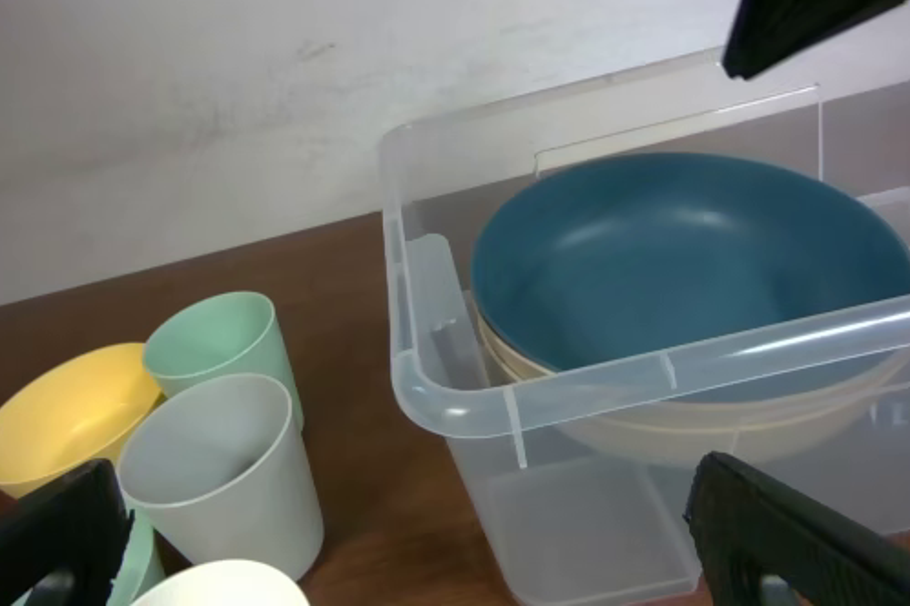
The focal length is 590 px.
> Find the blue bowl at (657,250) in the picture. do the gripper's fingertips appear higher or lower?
lower
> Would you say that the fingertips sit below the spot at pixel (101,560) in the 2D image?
no
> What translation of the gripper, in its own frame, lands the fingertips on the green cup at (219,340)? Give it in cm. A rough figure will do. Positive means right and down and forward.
-12, 12, 24
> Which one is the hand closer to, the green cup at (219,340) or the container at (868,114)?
green cup
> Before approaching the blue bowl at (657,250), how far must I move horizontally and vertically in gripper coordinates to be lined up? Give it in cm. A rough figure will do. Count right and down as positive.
15, 8
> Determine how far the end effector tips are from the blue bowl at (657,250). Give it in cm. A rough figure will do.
32
